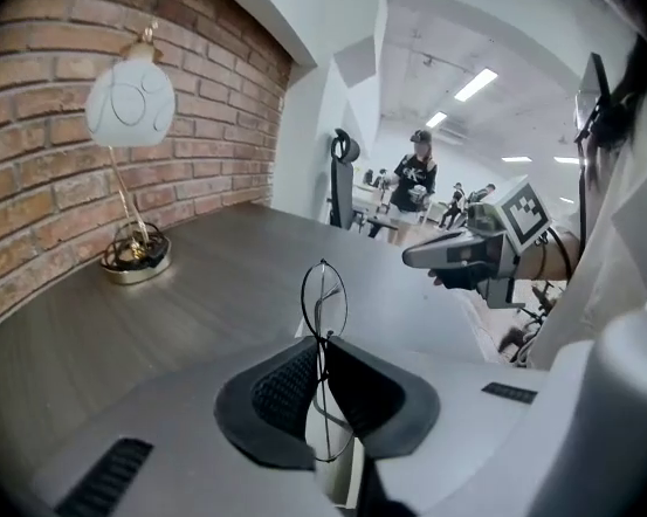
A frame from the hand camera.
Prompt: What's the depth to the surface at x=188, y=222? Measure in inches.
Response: 17.3 in

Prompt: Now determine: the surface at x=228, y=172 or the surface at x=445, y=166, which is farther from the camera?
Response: the surface at x=445, y=166

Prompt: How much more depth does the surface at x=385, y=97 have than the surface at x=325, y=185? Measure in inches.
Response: 83.2 in

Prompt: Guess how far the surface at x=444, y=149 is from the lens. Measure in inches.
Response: 137.3 in

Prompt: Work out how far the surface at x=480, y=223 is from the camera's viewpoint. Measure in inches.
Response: 7.2 in

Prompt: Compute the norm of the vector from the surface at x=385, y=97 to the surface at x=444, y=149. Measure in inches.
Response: 75.7 in

